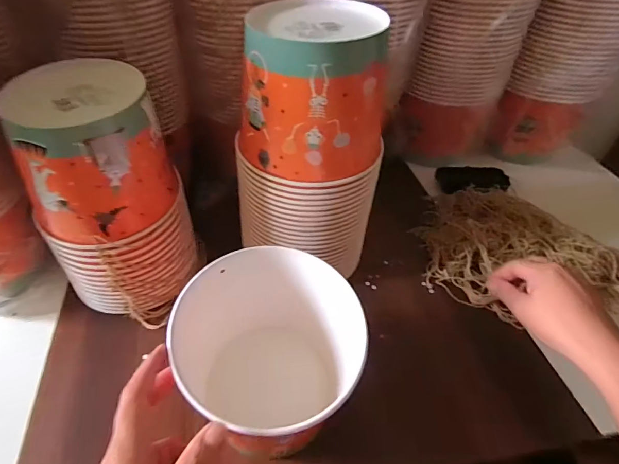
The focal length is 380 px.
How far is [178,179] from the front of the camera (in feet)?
1.449

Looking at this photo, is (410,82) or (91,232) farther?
(410,82)

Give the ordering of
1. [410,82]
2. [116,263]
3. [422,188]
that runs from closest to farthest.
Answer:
1. [116,263]
2. [410,82]
3. [422,188]

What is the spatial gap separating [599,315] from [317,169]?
0.273m

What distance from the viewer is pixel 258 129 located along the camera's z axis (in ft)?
1.168

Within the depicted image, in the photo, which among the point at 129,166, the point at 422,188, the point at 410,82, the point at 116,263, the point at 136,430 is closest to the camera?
the point at 136,430

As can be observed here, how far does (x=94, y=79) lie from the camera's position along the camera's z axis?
346 millimetres

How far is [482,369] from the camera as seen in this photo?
47.4 centimetres

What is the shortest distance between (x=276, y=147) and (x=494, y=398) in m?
0.364

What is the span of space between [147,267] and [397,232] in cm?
36.8

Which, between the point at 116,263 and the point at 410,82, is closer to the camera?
the point at 116,263

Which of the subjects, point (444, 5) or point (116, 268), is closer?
point (116, 268)

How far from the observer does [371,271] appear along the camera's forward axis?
0.542 m

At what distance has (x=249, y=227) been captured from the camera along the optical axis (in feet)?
1.596

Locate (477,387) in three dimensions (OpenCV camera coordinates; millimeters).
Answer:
(183, 170, 467)

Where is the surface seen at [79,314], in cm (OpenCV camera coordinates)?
(-28.9, 10.1, 45.0)

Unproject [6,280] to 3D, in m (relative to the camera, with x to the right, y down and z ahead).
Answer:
(-0.367, 0.058, 0.422)

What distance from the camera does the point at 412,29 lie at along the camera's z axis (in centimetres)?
49.3

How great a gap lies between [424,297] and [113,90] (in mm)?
444

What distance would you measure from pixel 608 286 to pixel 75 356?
0.660 m

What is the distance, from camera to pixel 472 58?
1.774 ft

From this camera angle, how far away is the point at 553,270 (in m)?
0.394

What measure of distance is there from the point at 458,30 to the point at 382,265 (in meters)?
0.342
